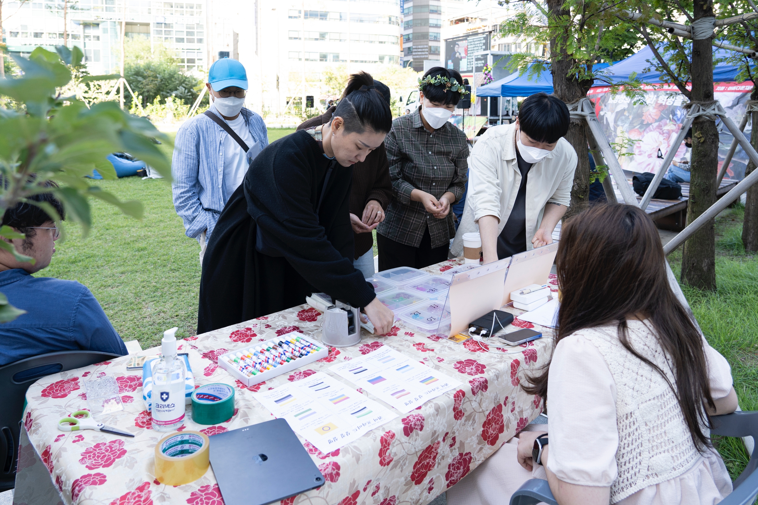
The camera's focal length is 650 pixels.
**Question:** What is the direct line distance between the hand sanitizer pump bottle located at (168, 386) and the marker pen set in box located at (270, 355)?
**Answer:** 0.34m

**Question:** In this picture, how far from the camera is the hand sanitizer pump bottle located at (168, 386)?
**Answer:** 1.30m

**Question:** What depth does the camera see the scissors with green handles at?
**Answer:** 1.32m

**Question:** Distance of the clear packing tape roll located at (182, 458) relative to the scissors with green handles located at (86, 424)?
**Answer:** 0.28m

**Question:** Depth of the marker pen set in box from the viewer?
**Answer:** 1.61m

